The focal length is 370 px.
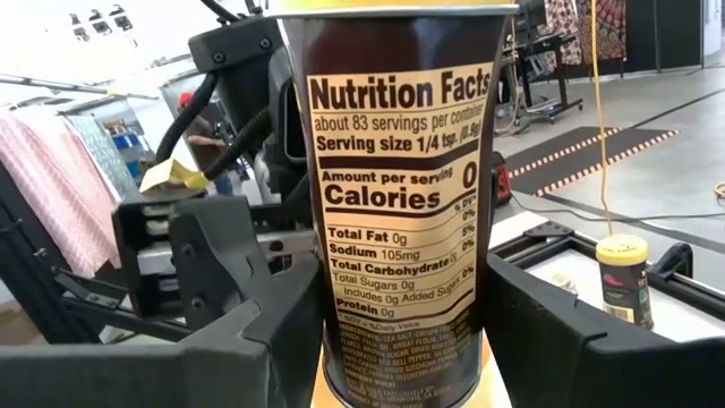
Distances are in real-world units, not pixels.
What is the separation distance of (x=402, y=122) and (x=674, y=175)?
3.075m

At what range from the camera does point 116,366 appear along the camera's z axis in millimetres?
34

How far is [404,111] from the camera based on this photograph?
6.8cm

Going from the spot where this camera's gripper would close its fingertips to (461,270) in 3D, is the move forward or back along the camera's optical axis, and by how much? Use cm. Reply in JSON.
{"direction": "back", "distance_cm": 2.5}

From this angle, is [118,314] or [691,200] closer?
[118,314]

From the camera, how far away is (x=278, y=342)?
6.4cm

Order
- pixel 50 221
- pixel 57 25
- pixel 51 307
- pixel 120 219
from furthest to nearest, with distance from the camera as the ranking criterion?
pixel 57 25 → pixel 50 221 → pixel 51 307 → pixel 120 219

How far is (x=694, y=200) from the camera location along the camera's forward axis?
6.834 ft

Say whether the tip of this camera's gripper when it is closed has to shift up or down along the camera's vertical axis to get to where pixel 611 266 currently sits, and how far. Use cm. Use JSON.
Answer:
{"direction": "down", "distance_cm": 5.0}

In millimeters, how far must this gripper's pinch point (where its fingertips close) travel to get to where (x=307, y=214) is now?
82

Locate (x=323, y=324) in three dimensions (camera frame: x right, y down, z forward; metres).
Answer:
(-0.012, 0.032, 0.097)

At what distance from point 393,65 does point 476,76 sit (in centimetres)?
1.6

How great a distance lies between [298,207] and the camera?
6.98 inches

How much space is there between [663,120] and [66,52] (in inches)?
237.38

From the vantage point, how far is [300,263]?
0.097 m

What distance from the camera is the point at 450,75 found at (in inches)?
2.62

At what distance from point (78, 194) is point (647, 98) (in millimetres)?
5659

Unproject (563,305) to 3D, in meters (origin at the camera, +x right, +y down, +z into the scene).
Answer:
(0.039, 0.020, 0.073)

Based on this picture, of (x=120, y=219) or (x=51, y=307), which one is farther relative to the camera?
(x=51, y=307)

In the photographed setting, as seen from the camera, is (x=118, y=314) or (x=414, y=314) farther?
(x=118, y=314)

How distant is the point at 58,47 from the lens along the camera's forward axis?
3870 millimetres

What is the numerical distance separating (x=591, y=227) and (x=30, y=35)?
5.376 m

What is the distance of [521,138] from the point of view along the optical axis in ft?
13.375

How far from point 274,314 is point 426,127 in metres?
0.045

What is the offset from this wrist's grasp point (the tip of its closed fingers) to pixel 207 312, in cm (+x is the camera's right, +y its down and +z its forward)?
(-7.5, 2.4, 3.7)

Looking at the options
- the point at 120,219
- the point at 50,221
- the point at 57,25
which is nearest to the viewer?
the point at 120,219

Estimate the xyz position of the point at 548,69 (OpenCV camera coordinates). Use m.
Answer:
(2.275, -1.717, 4.599)
